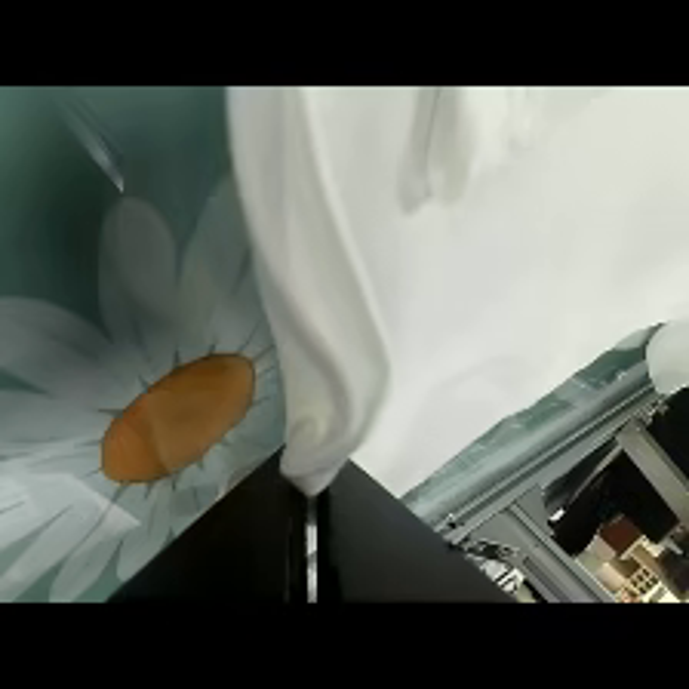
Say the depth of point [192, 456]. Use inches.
approximately 6.7 in

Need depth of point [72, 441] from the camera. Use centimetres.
approximately 13.7 cm

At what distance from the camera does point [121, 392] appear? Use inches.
approximately 5.4 in

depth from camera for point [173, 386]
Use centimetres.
approximately 14.6 cm

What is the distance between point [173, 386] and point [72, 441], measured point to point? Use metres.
approximately 0.022 m

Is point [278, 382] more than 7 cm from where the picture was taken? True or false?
true

